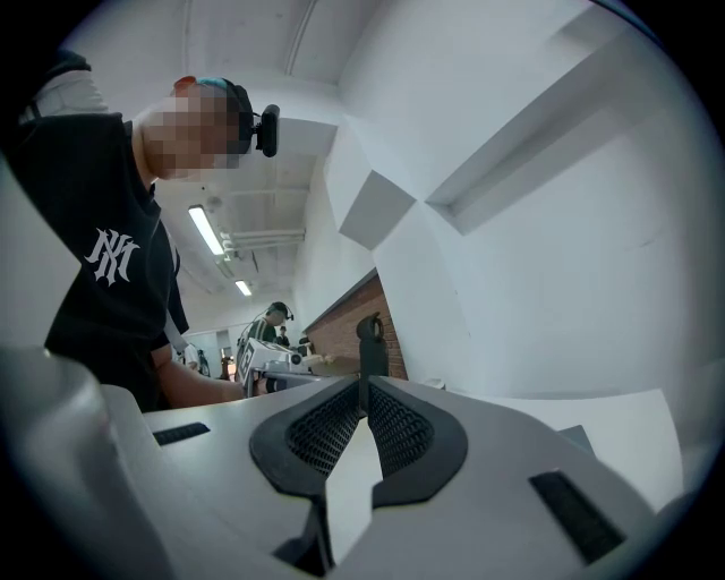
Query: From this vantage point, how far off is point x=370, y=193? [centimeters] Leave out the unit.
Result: 62.5
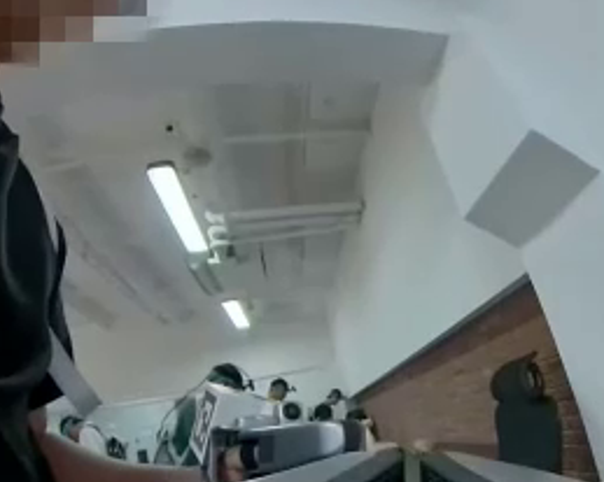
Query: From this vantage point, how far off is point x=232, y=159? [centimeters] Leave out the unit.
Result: 294.3
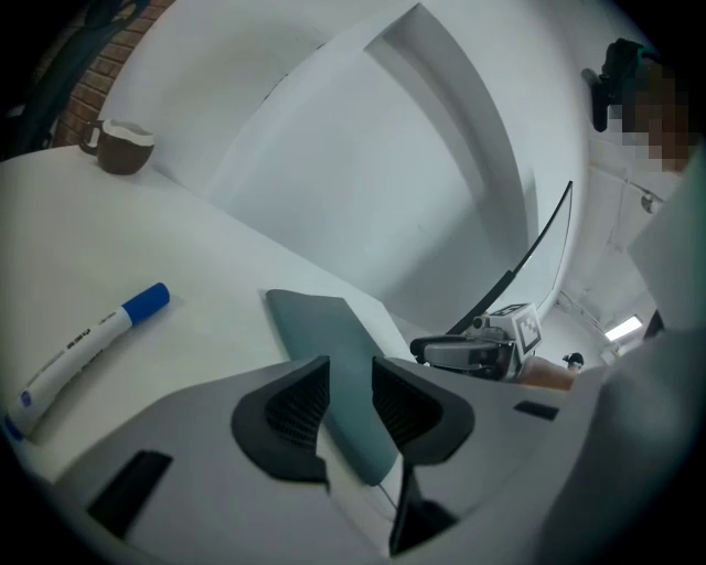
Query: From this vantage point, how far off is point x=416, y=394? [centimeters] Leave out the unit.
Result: 6.5
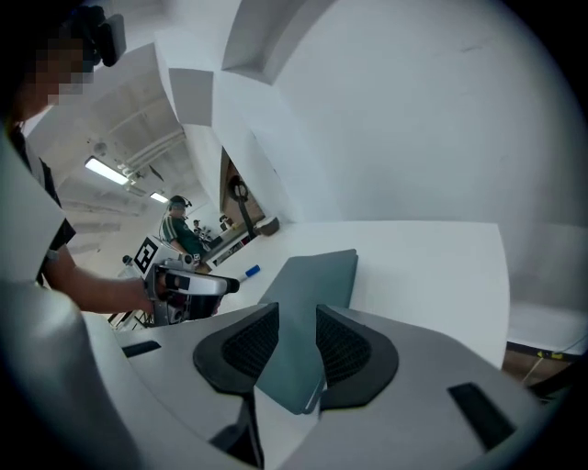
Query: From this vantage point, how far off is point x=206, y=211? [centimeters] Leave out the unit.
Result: 453.2
